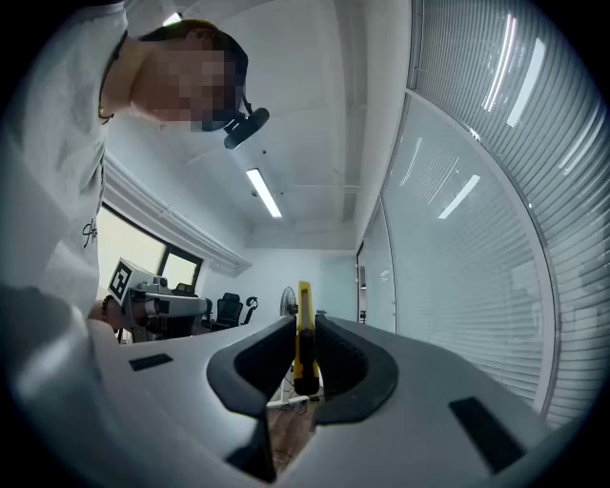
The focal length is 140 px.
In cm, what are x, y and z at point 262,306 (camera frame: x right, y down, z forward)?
(-106.8, 144.5, 313.0)

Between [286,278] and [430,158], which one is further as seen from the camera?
[286,278]

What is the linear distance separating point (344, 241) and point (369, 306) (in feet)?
6.226

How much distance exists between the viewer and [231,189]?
2.845m

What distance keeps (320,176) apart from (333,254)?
5.818ft

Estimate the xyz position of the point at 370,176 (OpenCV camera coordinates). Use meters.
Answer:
(0.885, -0.970, 1.850)

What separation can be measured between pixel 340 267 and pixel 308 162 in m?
2.313

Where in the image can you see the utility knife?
[303, 310]

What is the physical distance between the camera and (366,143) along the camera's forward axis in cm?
185.2

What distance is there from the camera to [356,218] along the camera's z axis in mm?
3111

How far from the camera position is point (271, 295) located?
3.206 meters

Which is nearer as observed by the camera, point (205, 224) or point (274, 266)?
point (205, 224)

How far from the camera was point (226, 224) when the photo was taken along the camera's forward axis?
315.2 cm

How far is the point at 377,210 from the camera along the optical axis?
1.755 meters

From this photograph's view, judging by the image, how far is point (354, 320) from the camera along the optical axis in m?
2.764

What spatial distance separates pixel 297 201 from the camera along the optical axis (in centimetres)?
332.6

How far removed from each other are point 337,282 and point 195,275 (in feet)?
10.324

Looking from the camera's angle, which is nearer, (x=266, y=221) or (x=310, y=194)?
(x=310, y=194)
